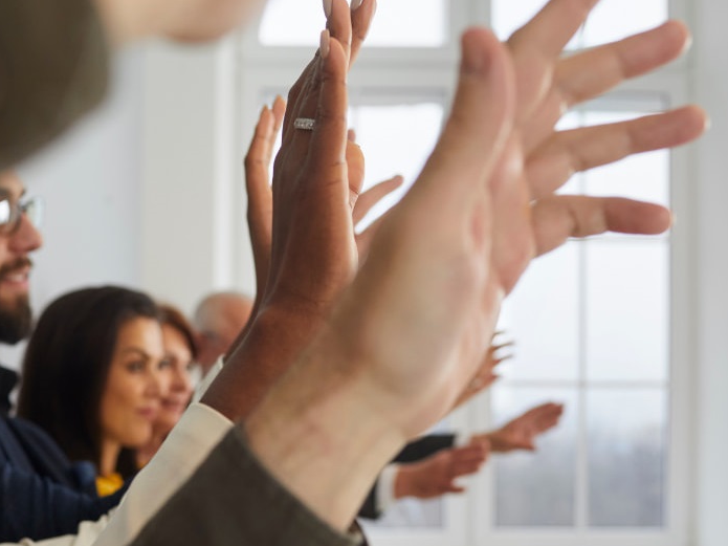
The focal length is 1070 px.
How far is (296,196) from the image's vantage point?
1.59 ft

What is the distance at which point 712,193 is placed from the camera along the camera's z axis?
134 inches

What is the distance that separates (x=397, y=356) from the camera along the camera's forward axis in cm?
32

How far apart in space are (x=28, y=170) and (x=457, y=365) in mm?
147

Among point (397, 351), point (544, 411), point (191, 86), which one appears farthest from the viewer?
point (191, 86)

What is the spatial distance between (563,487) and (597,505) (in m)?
0.13

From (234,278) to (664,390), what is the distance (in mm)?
1460

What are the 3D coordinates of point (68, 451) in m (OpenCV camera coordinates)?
(-0.42, 0.25, 1.52)

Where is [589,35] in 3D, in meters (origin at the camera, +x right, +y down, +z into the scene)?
(0.75, -0.79, 3.56)

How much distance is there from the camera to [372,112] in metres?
3.49

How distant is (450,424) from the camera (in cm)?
350

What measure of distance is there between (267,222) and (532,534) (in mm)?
3020

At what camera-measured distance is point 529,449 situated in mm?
2033

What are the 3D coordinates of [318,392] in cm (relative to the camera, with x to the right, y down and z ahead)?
(-1, 4, 33)

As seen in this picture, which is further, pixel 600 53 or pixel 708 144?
pixel 708 144

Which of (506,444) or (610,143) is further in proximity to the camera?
(506,444)

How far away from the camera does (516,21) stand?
347cm

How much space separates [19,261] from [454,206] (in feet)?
3.22

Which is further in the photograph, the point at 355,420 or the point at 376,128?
the point at 376,128

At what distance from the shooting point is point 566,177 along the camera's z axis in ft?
1.34

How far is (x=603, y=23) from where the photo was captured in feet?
11.7

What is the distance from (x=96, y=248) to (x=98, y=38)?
8.03 ft

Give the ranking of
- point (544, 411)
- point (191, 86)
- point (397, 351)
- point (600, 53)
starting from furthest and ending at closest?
point (191, 86) > point (544, 411) > point (600, 53) > point (397, 351)
